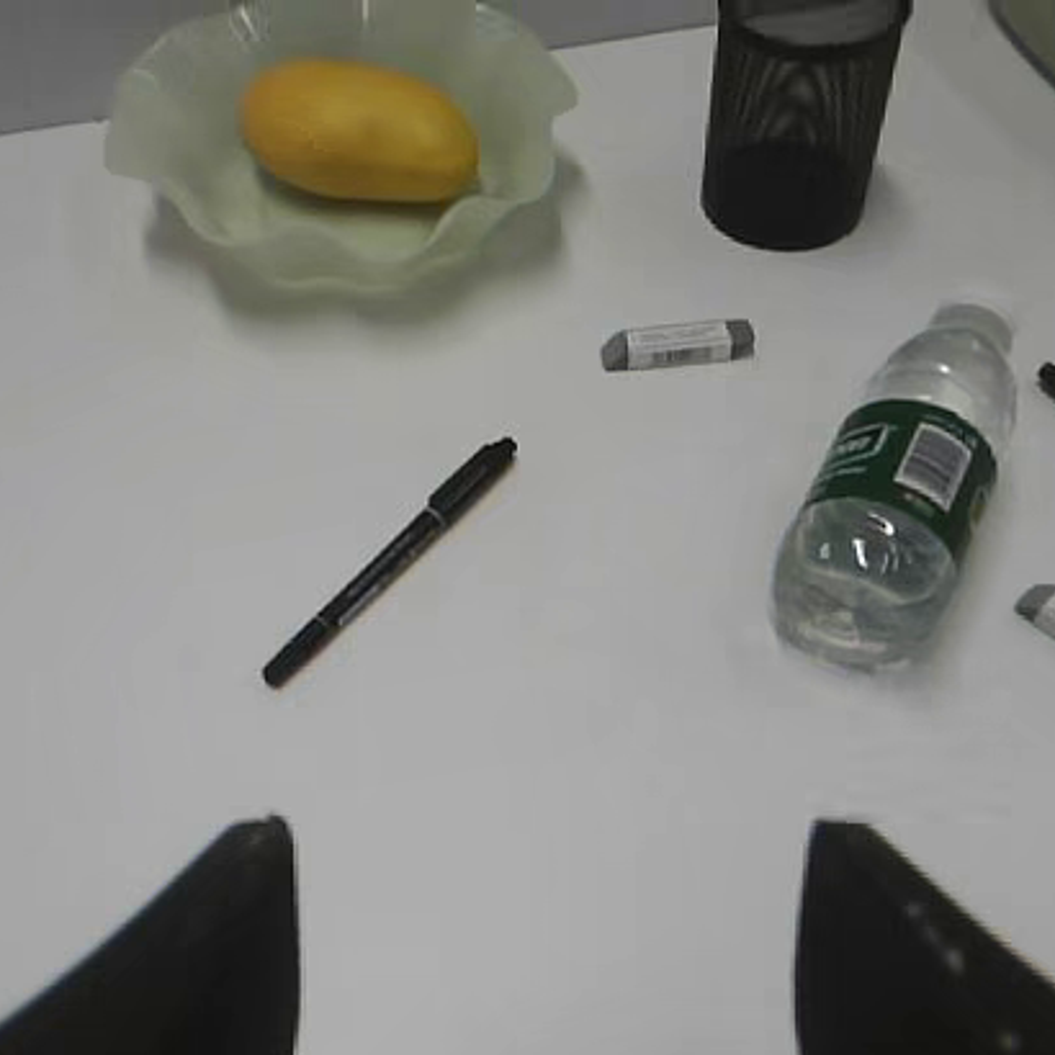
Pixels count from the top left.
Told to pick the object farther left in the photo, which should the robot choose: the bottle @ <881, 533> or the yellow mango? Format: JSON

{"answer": "the yellow mango"}

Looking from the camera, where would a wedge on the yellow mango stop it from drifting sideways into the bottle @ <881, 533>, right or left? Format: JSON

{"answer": "right"}

